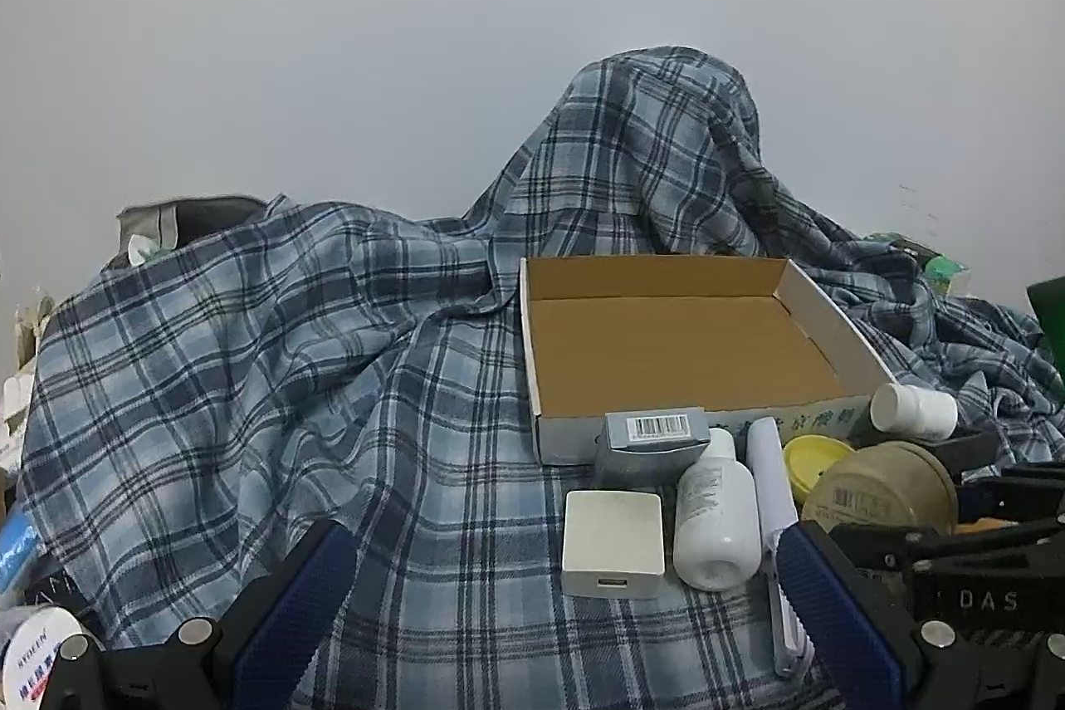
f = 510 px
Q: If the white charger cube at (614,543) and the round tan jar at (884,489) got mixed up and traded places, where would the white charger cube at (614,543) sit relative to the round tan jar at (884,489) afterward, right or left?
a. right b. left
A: a
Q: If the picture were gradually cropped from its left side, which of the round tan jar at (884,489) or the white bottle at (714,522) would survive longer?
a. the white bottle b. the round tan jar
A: b
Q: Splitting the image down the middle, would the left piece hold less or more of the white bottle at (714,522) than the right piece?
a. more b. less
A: b
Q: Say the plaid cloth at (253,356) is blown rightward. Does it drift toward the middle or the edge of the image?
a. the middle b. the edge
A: a
